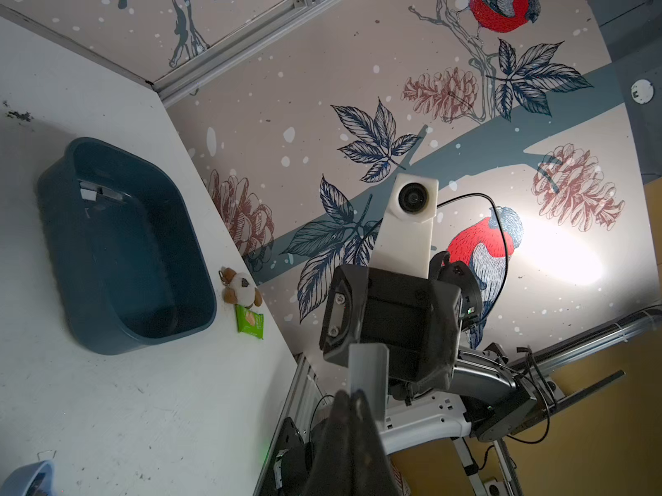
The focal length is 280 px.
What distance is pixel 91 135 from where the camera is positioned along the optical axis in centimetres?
43.4

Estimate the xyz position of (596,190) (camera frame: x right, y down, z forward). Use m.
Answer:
(0.624, -0.126, 0.613)

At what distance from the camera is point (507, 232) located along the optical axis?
661 millimetres

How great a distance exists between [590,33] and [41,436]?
102.5 cm

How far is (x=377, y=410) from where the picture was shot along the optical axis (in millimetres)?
95

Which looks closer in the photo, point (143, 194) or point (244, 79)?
point (143, 194)

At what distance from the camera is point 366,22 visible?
63.0 centimetres

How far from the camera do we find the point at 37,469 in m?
0.206

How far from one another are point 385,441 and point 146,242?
18.45 inches

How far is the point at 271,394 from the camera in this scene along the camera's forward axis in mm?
582

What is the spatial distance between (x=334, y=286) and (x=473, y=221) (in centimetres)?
57.4

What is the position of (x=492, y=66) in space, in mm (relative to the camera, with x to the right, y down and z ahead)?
(364, -382, 596)

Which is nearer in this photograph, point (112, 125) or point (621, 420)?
point (112, 125)

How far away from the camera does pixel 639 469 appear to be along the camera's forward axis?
0.813m

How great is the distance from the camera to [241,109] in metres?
0.700

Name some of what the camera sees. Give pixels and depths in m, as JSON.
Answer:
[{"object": "bin", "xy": [60, 257], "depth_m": 0.307}]

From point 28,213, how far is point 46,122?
13.9 cm

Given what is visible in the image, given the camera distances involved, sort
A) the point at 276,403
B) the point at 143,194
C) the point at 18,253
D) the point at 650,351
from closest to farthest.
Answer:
the point at 18,253
the point at 143,194
the point at 276,403
the point at 650,351
